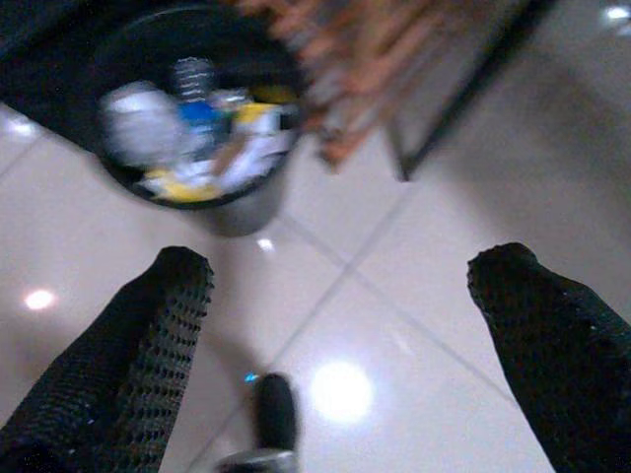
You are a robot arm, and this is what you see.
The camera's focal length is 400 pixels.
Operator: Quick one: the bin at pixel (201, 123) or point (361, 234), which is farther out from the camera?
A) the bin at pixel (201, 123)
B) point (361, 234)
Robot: B) point (361, 234)
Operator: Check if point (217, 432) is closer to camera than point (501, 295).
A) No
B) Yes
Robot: A) No
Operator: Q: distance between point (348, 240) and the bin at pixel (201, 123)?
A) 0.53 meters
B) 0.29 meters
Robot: B) 0.29 meters
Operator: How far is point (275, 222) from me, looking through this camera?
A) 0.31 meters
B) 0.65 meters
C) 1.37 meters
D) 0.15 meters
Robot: B) 0.65 meters
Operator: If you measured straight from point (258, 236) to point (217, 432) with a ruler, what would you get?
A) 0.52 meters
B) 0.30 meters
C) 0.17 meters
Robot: B) 0.30 meters
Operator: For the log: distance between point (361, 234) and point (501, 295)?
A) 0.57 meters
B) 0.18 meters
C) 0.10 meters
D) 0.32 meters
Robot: A) 0.57 meters
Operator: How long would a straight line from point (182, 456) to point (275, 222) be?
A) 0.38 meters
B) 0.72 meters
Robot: A) 0.38 meters
